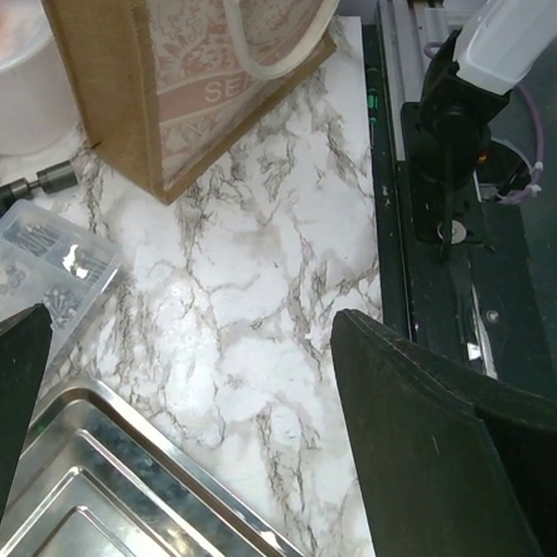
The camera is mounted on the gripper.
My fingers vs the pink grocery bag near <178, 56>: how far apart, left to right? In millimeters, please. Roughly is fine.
24 mm to the left

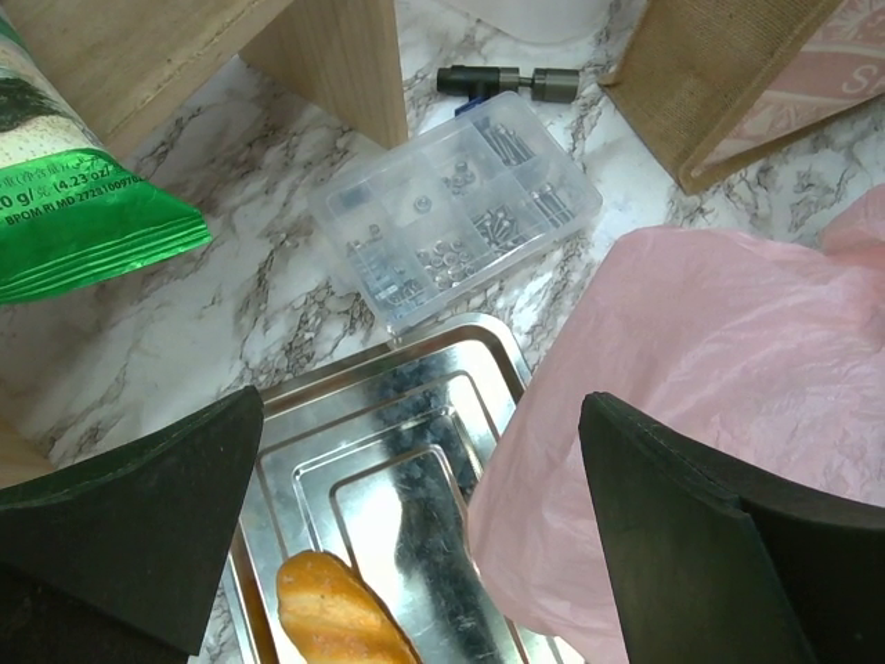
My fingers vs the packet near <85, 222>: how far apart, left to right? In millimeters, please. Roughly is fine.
108 mm to the left

